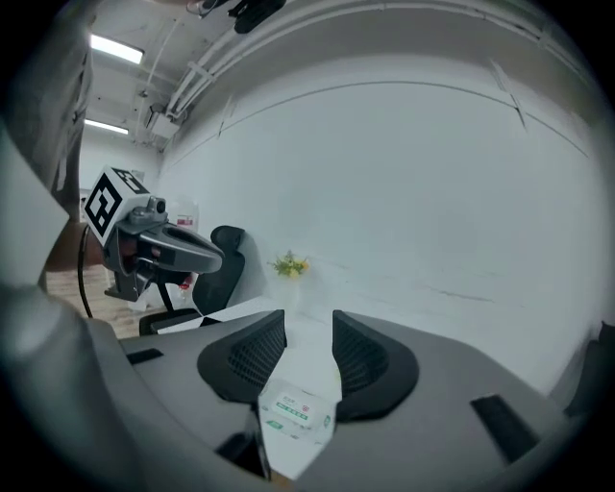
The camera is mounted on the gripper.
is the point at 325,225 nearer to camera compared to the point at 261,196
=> Yes.
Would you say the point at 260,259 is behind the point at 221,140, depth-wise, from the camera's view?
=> No.
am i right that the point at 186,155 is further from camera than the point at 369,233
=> Yes.
